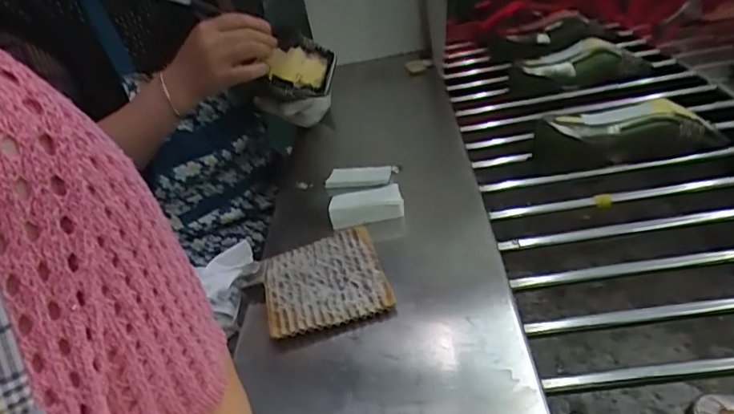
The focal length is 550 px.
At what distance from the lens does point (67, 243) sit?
7.58 inches

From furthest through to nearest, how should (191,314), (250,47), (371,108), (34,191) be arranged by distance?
(371,108), (250,47), (191,314), (34,191)

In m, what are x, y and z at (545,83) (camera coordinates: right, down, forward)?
(0.282, -0.195, 0.877)

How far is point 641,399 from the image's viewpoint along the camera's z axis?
61.6 cm

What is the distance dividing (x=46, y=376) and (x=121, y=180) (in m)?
0.077

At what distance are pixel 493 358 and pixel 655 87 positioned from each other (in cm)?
62.2

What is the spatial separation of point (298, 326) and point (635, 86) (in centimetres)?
68.1

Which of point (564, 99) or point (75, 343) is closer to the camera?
point (75, 343)

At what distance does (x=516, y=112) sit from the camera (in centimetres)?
85.6

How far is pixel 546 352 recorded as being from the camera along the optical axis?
68.8 centimetres

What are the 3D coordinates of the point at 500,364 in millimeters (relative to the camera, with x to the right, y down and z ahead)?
(102, 120, 422)

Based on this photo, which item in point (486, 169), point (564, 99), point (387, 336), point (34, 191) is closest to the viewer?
point (34, 191)

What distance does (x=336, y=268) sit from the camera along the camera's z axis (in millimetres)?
535

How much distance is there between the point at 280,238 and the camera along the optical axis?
28.95 inches

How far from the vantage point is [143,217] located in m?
0.239

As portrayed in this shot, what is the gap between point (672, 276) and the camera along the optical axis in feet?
2.150

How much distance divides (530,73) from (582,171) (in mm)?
278

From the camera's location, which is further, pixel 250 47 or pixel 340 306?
pixel 250 47

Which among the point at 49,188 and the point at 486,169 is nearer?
the point at 49,188

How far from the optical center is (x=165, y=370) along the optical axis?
268 mm

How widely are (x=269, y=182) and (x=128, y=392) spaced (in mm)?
665

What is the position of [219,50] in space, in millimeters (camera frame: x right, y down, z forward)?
(-163, -172, 611)

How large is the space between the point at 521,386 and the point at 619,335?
0.335m
